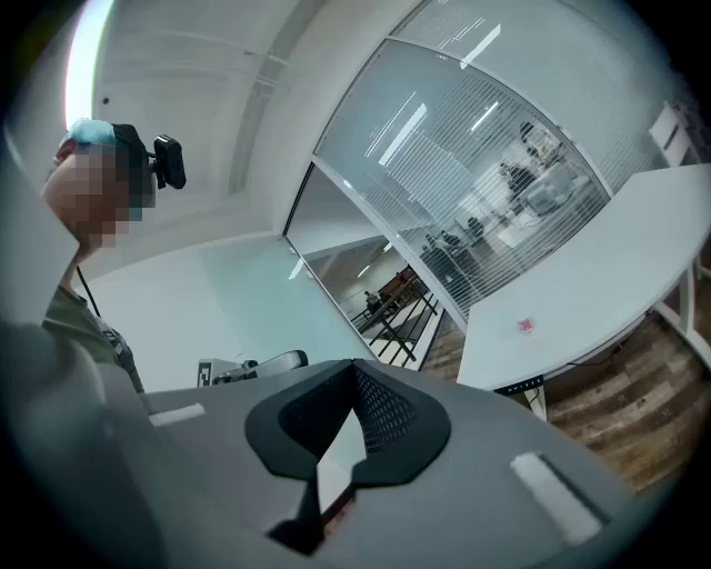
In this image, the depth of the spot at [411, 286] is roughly 3.659 metres.
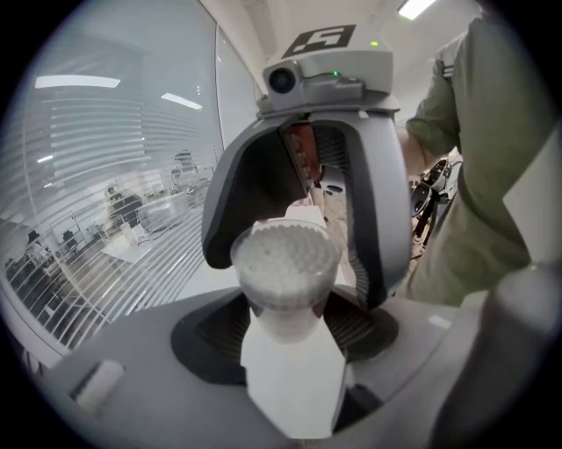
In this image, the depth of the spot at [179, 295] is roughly 0.389 metres.
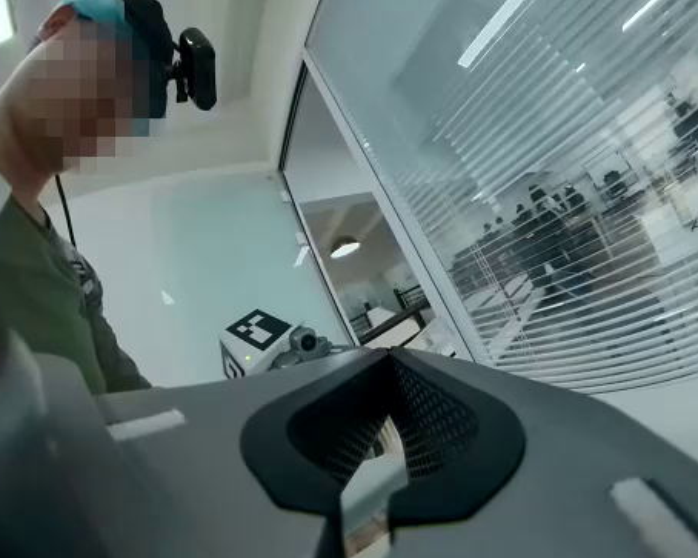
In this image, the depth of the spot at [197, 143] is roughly 1.511 metres.
